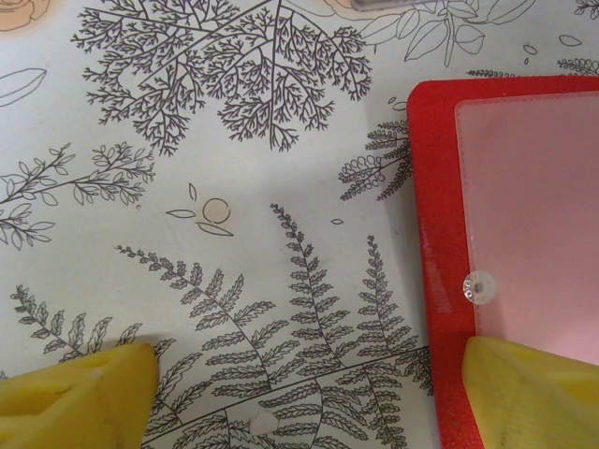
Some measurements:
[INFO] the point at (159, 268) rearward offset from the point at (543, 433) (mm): 35
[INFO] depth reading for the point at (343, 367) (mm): 98
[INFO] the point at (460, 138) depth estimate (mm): 96
